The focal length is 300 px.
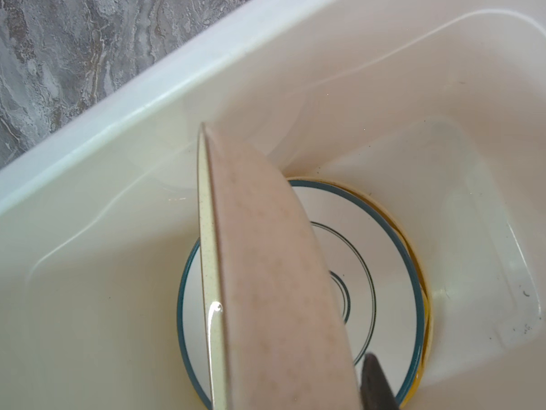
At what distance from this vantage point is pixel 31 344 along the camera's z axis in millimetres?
204

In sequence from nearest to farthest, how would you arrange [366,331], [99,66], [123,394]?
[366,331] → [123,394] → [99,66]

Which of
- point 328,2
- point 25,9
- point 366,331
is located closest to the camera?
point 328,2

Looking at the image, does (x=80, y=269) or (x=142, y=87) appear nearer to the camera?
(x=142, y=87)

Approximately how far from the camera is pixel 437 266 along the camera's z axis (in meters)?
0.233

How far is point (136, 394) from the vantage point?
0.774 feet

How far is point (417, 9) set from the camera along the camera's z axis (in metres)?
0.100

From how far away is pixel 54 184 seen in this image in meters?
0.133

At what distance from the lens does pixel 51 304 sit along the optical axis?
21.5 centimetres

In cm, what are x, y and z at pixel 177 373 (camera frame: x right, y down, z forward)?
(-7.1, 12.3, 26.0)

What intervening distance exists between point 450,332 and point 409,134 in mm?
157

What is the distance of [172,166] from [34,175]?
0.157ft

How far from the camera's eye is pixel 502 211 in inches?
8.34

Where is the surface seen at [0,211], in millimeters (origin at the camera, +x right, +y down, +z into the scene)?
(-101, 2, 139)

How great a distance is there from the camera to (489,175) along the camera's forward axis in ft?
0.706

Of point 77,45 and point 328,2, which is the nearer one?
point 328,2

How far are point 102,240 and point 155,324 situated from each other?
0.288 ft

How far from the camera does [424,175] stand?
23.4cm

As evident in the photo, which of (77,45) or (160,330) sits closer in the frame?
(160,330)

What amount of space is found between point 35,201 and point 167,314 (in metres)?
0.154

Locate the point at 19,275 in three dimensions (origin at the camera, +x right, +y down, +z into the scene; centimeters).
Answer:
(-13.5, 3.6, 19.8)

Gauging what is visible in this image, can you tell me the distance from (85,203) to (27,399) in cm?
11.6

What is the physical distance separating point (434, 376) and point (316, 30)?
0.864ft
